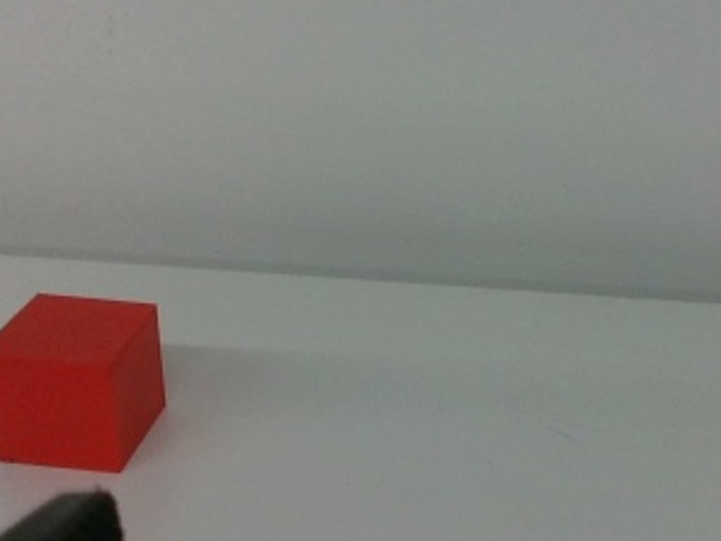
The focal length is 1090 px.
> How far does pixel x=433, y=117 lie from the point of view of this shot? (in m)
0.624 meters
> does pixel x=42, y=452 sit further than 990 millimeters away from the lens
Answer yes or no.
no
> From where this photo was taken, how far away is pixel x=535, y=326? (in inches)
21.7 inches
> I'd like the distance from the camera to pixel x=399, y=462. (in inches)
17.5 inches
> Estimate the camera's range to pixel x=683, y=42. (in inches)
22.8 inches
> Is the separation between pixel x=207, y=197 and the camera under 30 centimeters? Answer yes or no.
no
